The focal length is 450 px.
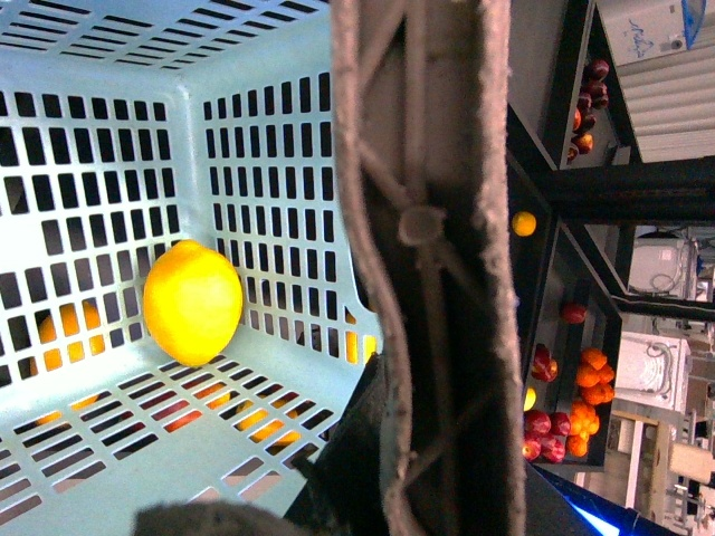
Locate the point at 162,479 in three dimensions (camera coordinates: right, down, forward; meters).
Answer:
(-0.099, 0.105, 0.225)

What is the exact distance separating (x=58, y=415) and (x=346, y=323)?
0.19 metres

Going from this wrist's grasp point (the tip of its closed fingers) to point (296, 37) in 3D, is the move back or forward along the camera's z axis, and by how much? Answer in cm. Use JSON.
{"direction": "forward", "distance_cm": 13.3}

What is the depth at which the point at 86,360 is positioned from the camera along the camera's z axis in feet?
0.95

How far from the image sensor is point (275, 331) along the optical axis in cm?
32.6

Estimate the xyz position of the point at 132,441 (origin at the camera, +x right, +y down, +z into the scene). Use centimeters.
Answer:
(-12.8, 9.6, 25.2)

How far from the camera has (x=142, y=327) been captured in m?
0.32

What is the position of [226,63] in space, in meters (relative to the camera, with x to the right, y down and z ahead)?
(-0.080, -0.129, 0.273)

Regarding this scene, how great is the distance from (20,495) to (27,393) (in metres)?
0.07

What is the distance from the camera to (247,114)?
0.28 metres

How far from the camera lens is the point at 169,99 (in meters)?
0.30

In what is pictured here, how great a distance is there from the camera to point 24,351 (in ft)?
0.85

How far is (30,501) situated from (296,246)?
19.5 cm

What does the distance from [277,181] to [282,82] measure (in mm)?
62

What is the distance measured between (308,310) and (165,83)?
0.18 metres

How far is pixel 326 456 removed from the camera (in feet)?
0.25

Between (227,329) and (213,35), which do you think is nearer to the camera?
(213,35)

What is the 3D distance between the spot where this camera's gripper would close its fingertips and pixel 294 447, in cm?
17.0

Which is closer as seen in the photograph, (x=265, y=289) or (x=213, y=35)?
(x=213, y=35)

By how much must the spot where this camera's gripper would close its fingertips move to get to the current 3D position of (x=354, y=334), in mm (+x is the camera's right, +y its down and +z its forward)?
(-12, 20, 180)

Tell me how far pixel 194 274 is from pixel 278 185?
8.3cm

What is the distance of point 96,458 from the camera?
0.24 metres

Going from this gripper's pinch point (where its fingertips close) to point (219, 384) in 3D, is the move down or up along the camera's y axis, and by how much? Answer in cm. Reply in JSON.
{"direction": "down", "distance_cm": 5.9}

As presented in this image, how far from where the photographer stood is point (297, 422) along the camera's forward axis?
0.27 meters
